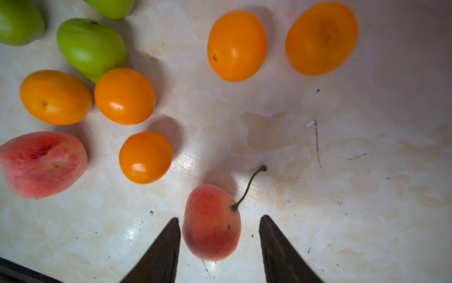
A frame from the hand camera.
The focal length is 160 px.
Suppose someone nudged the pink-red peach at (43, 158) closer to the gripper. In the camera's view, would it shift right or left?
right
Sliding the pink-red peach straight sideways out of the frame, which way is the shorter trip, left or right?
left
